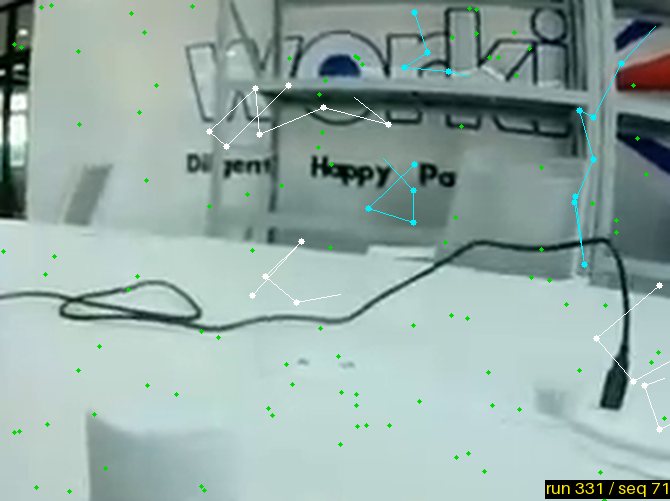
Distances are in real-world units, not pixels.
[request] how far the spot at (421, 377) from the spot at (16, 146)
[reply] 14.0 feet.
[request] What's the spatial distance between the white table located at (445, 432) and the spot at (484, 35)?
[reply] 7.9 feet.
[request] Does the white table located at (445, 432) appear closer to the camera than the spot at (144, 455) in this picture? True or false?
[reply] False.
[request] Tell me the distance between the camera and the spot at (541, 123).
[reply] 7.6 feet.
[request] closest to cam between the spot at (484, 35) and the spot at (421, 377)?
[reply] The spot at (421, 377).
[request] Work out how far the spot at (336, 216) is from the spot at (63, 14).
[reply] 6.9 feet.
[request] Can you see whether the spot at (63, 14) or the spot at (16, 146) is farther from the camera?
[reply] The spot at (16, 146).
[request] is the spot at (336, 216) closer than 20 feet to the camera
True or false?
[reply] True.
